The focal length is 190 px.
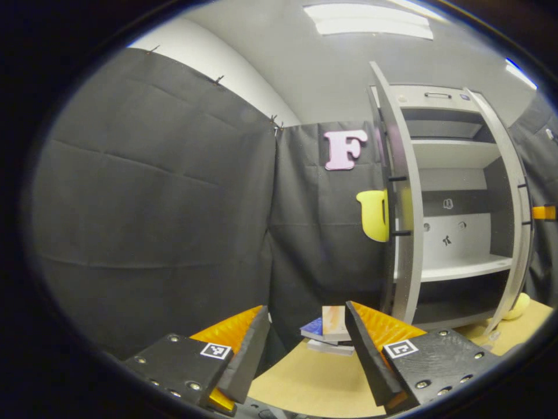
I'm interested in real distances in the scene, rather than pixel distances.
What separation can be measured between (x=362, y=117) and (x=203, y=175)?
3008mm

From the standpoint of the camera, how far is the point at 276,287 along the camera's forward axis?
101.2 cm

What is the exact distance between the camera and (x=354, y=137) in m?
1.064

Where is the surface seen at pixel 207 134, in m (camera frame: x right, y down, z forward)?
(-0.360, -0.412, 0.793)

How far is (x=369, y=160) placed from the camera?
991 mm

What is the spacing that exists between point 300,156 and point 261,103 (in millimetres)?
1265

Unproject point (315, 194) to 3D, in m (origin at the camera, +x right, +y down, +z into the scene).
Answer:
(0.214, -0.104, 1.080)

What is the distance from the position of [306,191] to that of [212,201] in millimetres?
562

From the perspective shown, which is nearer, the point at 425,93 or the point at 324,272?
the point at 425,93

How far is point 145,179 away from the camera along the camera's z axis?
21.33 inches

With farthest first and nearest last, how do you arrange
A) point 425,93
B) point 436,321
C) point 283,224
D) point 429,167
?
point 283,224 > point 429,167 > point 425,93 > point 436,321

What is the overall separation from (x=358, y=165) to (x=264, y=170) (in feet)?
1.907

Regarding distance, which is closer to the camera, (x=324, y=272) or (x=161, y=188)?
(x=161, y=188)

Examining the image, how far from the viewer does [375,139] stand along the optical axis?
39.59 inches

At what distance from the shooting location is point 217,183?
2.739 feet

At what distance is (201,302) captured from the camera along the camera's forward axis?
2.109ft

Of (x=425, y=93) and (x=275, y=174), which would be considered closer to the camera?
(x=425, y=93)

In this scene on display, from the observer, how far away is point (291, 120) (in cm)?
258.8

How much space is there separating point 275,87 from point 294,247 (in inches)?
98.14

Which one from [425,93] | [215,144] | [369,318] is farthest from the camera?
[215,144]

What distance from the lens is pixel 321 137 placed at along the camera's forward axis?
1.183 meters

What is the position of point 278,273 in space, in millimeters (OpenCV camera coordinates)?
(-9, 422, 1021)

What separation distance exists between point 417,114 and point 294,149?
85.0 centimetres
